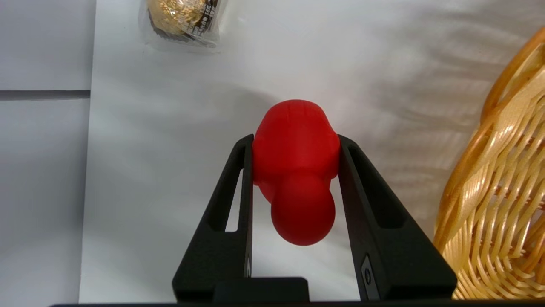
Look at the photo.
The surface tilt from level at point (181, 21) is 20 degrees.
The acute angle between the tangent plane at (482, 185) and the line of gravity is 44 degrees.
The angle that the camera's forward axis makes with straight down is 22 degrees.
